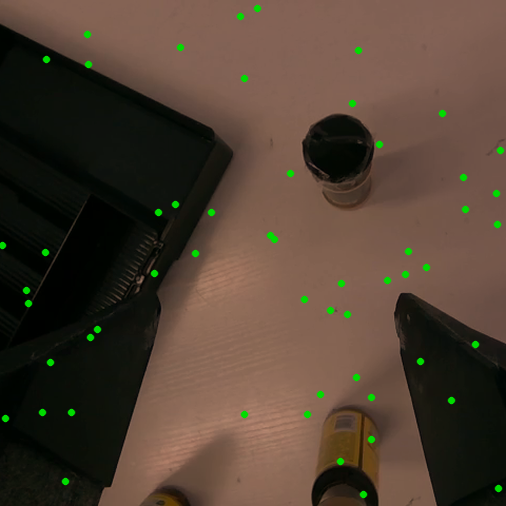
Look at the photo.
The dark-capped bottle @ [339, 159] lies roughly 12 cm from the fingertips.
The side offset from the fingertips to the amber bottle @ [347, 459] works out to 4 cm right.
